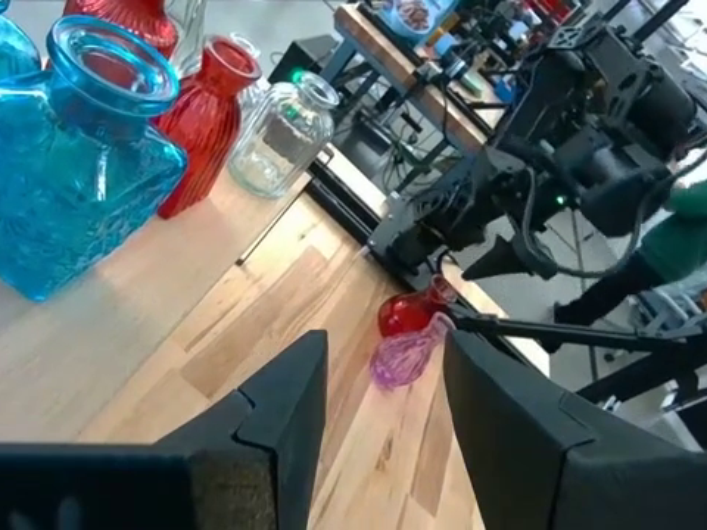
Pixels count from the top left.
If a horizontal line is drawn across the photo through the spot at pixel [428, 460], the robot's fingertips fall above it.
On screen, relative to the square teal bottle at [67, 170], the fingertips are lower.
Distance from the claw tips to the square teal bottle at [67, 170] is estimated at 15 cm.
